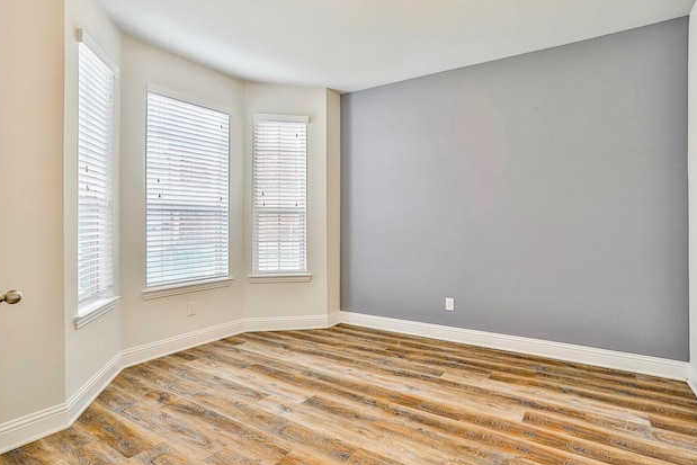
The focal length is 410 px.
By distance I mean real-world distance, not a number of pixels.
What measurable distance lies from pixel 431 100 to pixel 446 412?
9.42ft

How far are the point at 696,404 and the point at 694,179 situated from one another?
1448 millimetres

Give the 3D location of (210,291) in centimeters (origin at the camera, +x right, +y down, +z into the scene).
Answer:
(-134, 57, 395)

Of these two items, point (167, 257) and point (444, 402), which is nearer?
point (444, 402)

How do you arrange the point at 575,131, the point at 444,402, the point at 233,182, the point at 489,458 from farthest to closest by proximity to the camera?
1. the point at 233,182
2. the point at 575,131
3. the point at 444,402
4. the point at 489,458

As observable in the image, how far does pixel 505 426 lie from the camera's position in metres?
2.29

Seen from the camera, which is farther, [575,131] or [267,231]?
[267,231]

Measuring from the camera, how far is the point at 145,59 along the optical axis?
3.36 metres

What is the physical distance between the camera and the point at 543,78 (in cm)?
343

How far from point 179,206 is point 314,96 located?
1.86m

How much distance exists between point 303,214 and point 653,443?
3.37 meters

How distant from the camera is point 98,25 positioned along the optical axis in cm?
275

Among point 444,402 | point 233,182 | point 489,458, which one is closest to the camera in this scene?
point 489,458

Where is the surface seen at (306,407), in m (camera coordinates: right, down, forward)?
(-0.26, 1.09, 2.56)

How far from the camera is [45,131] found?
2.23 metres

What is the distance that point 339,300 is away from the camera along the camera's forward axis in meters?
4.66

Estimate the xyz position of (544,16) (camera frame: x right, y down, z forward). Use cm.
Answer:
(139, -153, 287)

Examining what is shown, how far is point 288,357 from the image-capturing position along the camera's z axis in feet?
11.4

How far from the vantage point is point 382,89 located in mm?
4354

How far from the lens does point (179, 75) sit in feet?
11.9

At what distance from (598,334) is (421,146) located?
226 cm

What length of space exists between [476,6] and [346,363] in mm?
2824

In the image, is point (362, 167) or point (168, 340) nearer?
point (168, 340)
